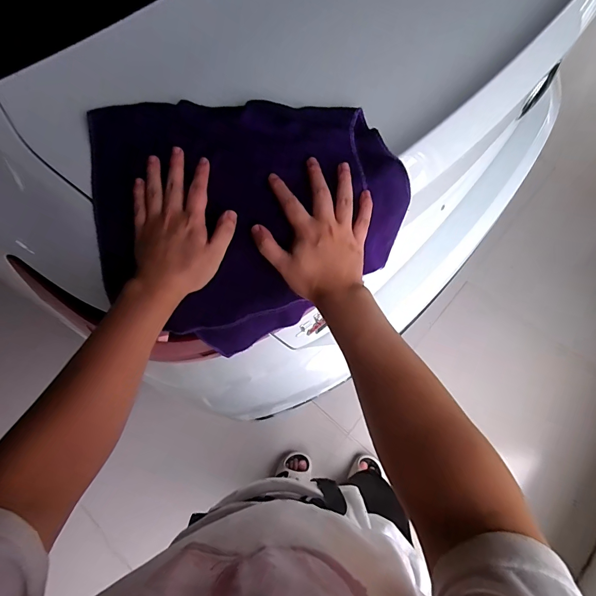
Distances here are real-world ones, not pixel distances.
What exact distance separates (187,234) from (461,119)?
1.195 ft

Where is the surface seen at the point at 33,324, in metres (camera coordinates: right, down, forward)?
(-0.849, 0.083, 1.159)

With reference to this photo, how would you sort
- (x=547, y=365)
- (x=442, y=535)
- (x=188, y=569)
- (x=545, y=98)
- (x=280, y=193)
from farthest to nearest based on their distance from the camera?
(x=547, y=365), (x=545, y=98), (x=280, y=193), (x=188, y=569), (x=442, y=535)

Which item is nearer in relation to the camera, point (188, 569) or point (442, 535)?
point (442, 535)

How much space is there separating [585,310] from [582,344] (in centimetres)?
14.0

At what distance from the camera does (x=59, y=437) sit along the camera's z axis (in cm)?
32.3

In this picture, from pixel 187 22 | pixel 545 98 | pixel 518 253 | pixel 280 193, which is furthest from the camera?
pixel 518 253

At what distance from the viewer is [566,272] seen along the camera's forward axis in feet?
5.154

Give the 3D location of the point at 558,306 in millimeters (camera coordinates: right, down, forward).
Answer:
(1094, 36, 1520)

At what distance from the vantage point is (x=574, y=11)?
510 mm

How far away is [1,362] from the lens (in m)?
1.172

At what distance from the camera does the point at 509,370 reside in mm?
1566

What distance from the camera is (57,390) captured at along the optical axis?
0.331m

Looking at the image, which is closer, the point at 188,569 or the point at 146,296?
the point at 188,569

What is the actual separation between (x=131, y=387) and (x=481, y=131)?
522 millimetres

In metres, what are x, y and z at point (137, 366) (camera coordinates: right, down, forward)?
(-0.160, 0.068, 0.360)

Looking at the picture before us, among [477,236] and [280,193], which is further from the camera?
[477,236]

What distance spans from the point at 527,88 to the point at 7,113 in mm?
680

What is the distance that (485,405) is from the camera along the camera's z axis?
62.18 inches

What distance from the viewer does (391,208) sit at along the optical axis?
0.454 meters

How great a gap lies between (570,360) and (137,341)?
1637mm

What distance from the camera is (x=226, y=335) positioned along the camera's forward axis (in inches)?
19.70

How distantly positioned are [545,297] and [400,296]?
3.697ft
